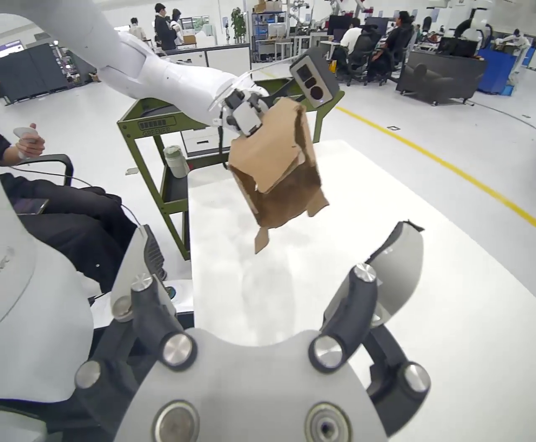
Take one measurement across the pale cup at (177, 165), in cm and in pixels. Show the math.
Physical size ~ 15.2 cm
Edge pixels: (170, 146), (182, 178)
Size in the image = sqrt((182 - 170)**2 + (178 - 146)**2) = 34 px
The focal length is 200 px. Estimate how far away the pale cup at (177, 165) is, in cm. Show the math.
Distance from the camera = focal length * physical size / size in the image = 200 * 15.2 / 34 = 89.4 cm
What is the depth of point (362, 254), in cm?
40.2
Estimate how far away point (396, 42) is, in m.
3.388
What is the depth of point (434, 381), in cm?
24.5
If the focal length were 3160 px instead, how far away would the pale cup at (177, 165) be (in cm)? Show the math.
Distance from the camera = focal length * physical size / size in the image = 3160 * 15.2 / 34 = 1412.7 cm
